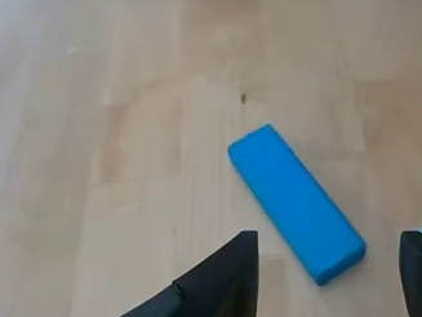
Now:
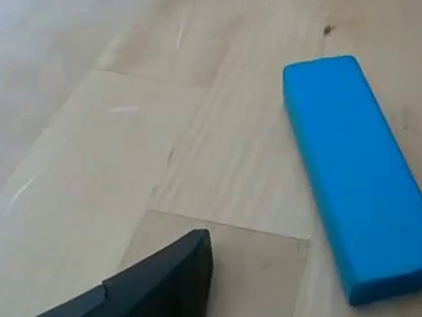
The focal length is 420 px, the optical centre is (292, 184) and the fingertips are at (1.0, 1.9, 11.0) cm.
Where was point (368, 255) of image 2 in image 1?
[317, 254]
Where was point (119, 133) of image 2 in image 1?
[132, 228]
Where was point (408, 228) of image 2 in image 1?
[335, 232]
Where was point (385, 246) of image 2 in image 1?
[325, 247]
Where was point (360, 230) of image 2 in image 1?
[309, 243]
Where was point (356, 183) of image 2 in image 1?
[298, 214]
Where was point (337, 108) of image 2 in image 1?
[271, 167]
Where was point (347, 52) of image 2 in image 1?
[264, 119]
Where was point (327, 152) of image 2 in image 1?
[274, 200]
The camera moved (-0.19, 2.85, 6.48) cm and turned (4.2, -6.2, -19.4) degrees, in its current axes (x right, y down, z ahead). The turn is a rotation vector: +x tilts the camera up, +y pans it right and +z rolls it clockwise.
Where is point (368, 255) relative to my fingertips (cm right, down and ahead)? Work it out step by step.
Match in image 1: (317, 254)
Lens distortion: small
Without the rotation = (317, 254) rotated by (-4.2, 6.2, 19.4) degrees = (332, 299)
Shift in y = 299 - 255 = 44 px
Pixels from centre = 299 - 184 = 115 px
Depth = (focal length × move down - pixels from centre × move ahead) / shift = (420 × 2.85 - 115 × 6.48) / 44 = (1197 - 745.2) / 44 = 451.8 / 44 = 10.3 cm
Right of the camera = (x - centre x) × depth / focal length = (368 - 292) × 10.3 / 420 = 1.9 cm
Down from the camera = (y - centre y) × depth / focal length = (255 - 184) × 10.3 / 420 = 1.7 cm
Offset = (right, down, depth) - fingertips = (1.9, 1.7, 10.3) - (1.0, 1.9, 11.0) = (0.9, -0.2, -0.7) cm
Between the fingers? yes
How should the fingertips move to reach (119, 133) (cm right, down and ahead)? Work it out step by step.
Match in image 1: (132, 228)
Lens distortion: small
Without the rotation = (132, 228) rotated by (-4.2, 6.2, 19.4) degrees = (170, 210)
Shift in y = 210 - 133 = 77 px
Pixels from centre = 210 - 184 = 26 px
Depth = (focal length × move down - pixels from centre × move ahead) / shift = (420 × 2.85 - 26 × 6.48) / 77 = (1197 - 168.48) / 77 = 1028.52 / 77 = 13.4 cm
Right of the camera = (x - centre x) × depth / focal length = (119 - 292) × 13.4 / 420 = -5.5 cm
Down from the camera = (y - centre y) × depth / focal length = (133 - 184) × 13.4 / 420 = -1.6 cm
Offset = (right, down, depth) - fingertips = (-5.5, -1.6, 13.4) - (1.0, 1.9, 11.0) = (-6.5, -3.5, 2.4) cm
Between the fingers? no
